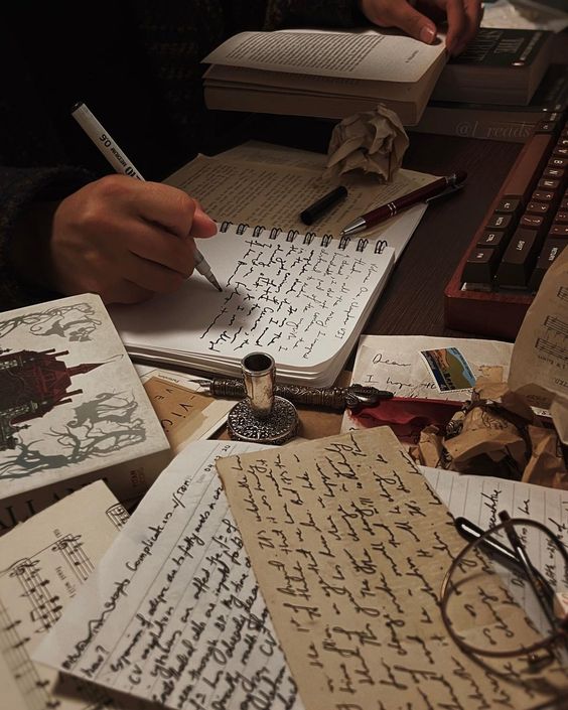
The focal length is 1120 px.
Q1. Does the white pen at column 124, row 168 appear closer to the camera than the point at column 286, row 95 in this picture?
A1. yes

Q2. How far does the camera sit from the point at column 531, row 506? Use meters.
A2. 0.477

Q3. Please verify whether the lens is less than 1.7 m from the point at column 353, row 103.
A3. yes

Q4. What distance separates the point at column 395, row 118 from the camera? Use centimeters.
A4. 71.8

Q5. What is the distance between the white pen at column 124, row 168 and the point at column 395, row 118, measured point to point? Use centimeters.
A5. 18.8

